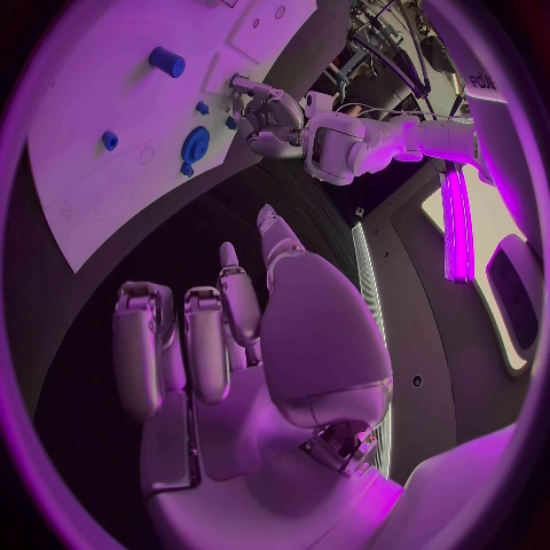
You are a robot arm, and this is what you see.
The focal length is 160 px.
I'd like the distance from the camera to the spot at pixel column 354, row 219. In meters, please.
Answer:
The camera is 2.765 meters from the spot at pixel column 354, row 219.
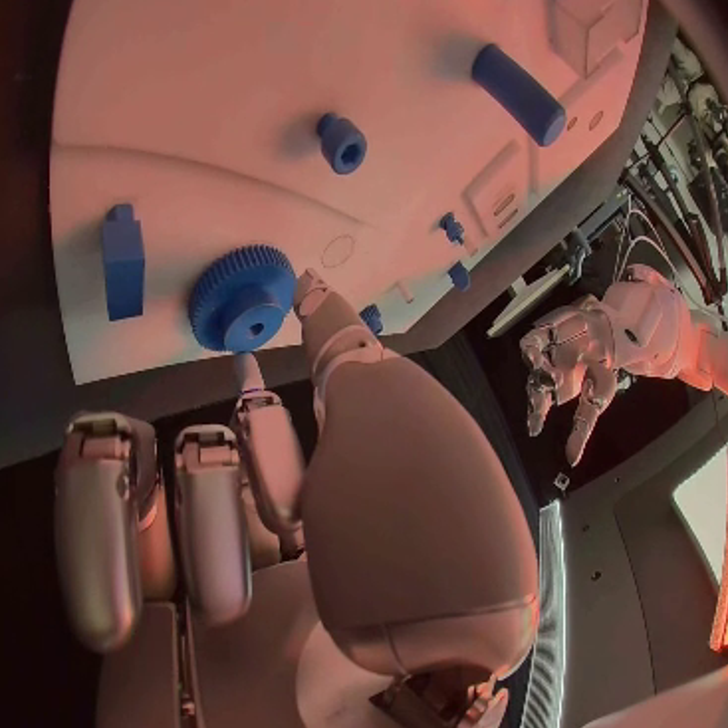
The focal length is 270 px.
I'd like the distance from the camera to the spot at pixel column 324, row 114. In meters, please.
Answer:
The camera is 0.080 meters from the spot at pixel column 324, row 114.
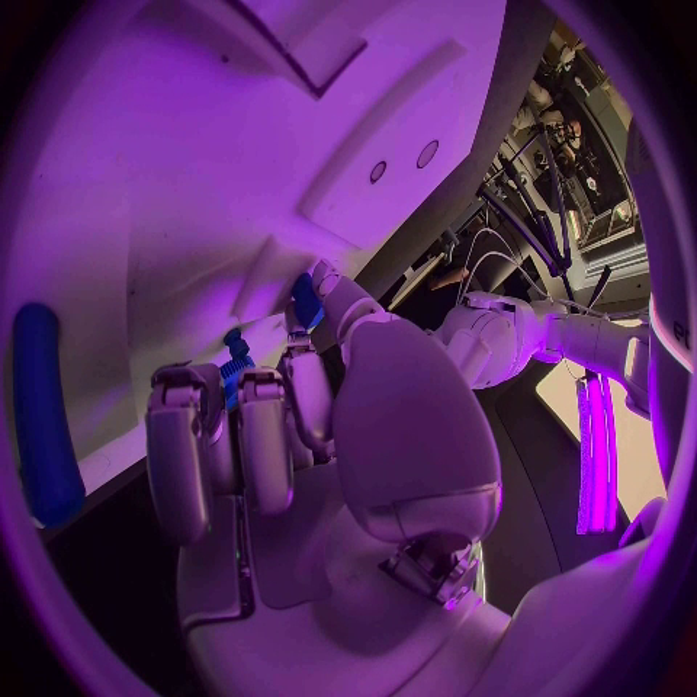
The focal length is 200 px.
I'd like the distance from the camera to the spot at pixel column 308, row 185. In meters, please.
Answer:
The camera is 0.081 meters from the spot at pixel column 308, row 185.
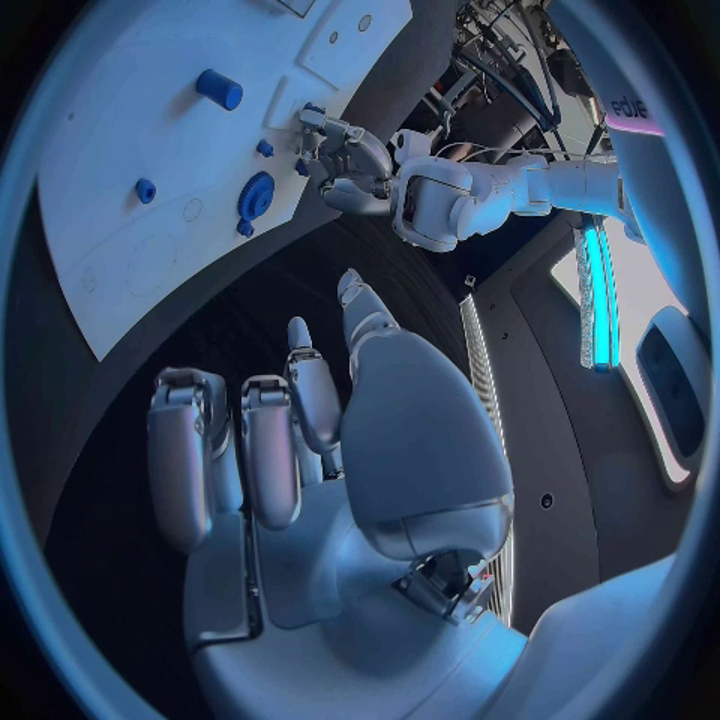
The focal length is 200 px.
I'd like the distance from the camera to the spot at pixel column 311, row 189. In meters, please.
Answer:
The camera is 0.396 meters from the spot at pixel column 311, row 189.
